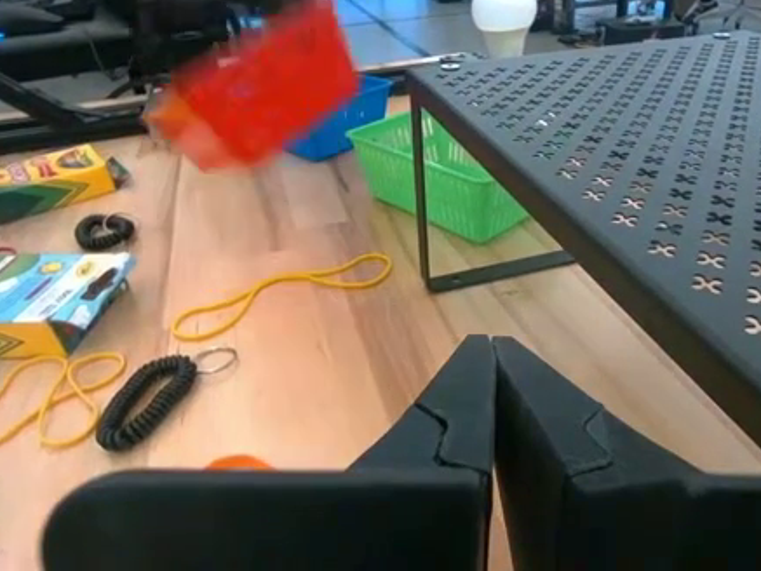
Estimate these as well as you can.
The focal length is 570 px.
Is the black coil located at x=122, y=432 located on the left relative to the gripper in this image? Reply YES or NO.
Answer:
YES.
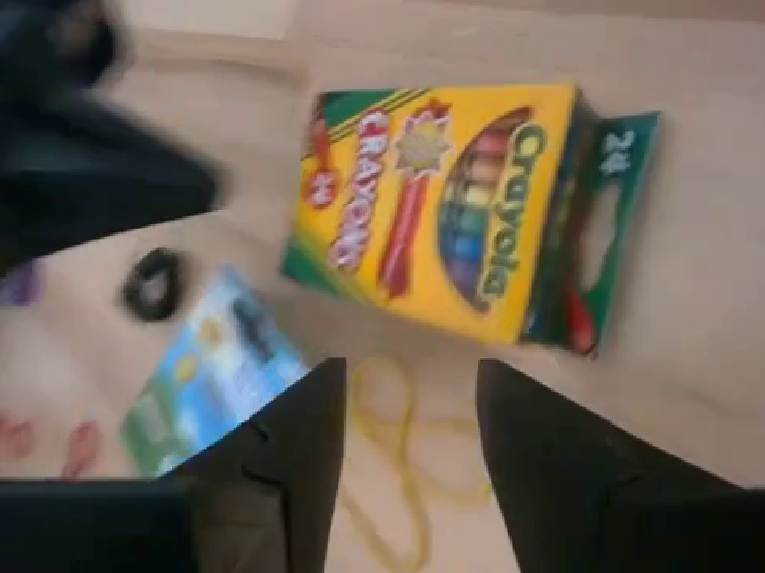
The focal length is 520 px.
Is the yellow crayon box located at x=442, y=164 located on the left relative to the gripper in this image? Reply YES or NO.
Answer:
NO.
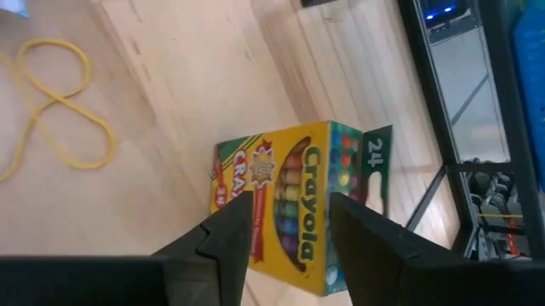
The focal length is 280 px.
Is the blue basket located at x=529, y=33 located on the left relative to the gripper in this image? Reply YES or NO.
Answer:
NO.
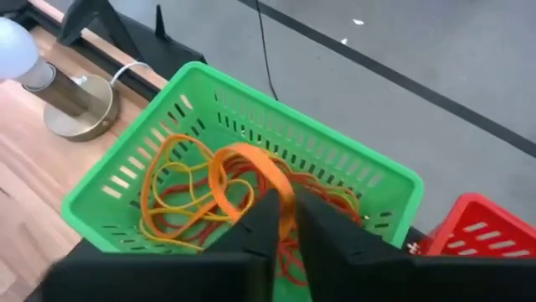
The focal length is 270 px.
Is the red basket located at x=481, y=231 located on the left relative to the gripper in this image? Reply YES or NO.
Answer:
NO.
